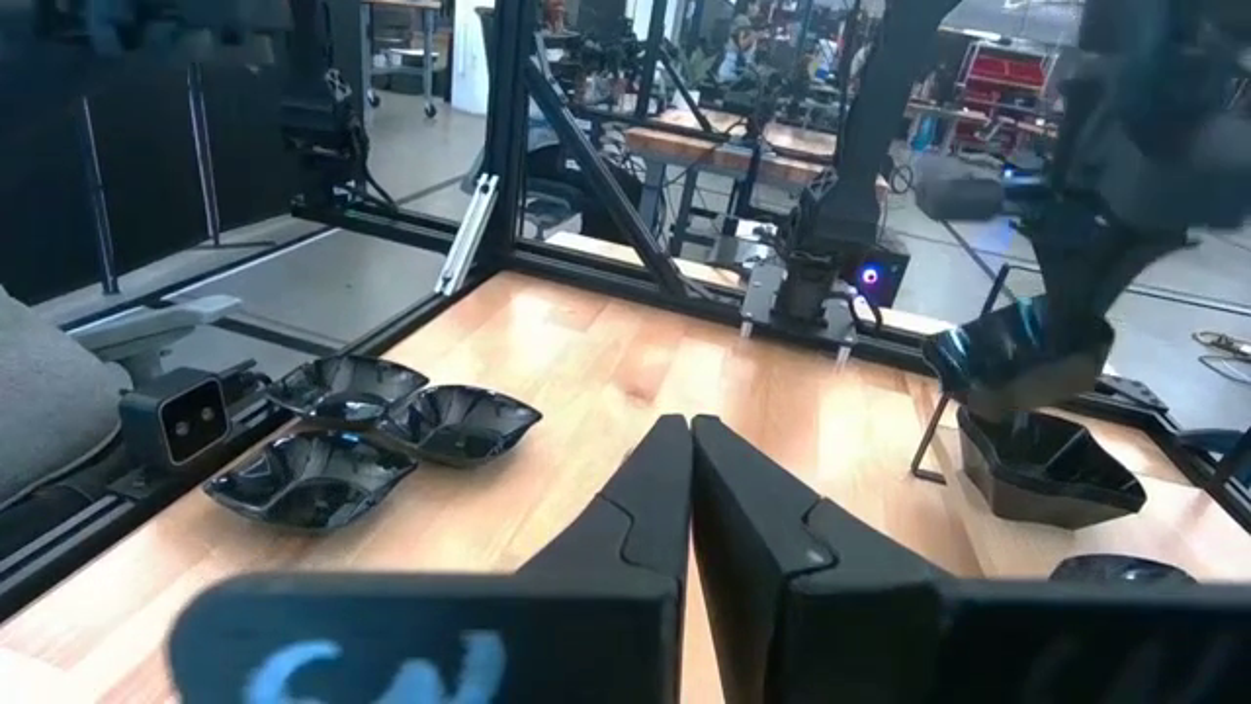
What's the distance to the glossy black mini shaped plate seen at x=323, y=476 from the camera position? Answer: 0.354m
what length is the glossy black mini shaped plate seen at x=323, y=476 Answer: 0.100m
